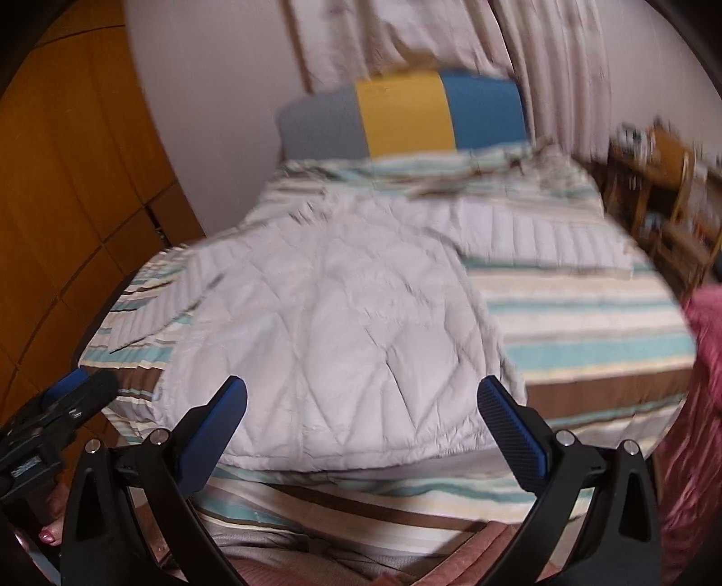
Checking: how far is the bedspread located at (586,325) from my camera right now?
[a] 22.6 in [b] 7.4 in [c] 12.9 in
c
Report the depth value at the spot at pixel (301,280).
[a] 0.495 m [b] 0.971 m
a
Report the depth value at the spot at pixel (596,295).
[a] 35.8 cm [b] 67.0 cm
a
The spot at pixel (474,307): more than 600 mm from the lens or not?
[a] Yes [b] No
b
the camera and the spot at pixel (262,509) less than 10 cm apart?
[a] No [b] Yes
a
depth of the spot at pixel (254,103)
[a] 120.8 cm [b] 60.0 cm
a
